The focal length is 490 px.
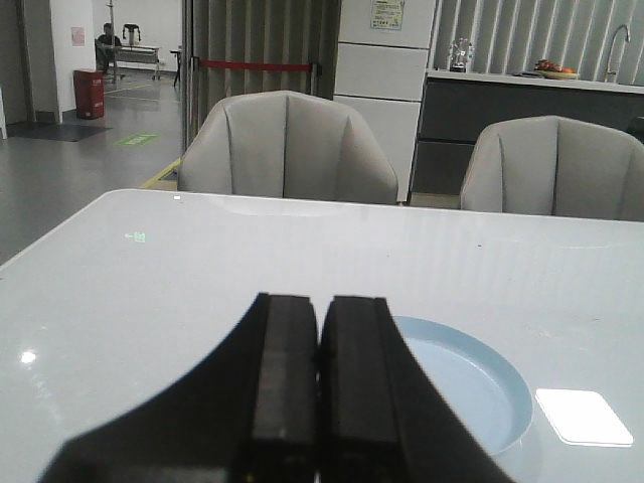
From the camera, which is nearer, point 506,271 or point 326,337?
point 326,337

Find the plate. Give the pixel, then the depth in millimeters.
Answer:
[484,387], 426 millimeters

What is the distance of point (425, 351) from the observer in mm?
474

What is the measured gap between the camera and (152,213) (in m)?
0.784

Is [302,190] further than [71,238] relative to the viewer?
Yes

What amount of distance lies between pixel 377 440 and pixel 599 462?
0.367 meters

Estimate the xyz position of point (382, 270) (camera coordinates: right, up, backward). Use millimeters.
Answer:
(78, -66, -640)

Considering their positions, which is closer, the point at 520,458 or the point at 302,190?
the point at 520,458

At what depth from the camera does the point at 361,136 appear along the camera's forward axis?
1.119m

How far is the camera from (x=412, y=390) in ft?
0.269

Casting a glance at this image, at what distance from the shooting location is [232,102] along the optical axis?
1.111 m

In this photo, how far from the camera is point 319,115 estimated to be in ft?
3.730

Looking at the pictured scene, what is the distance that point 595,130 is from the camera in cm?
108.3

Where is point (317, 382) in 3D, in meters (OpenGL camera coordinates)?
(-0.001, -0.028, -0.085)

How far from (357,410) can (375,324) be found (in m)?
0.027

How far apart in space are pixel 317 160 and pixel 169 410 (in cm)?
107.6

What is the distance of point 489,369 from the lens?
1.469 ft

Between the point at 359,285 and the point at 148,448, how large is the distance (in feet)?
1.760
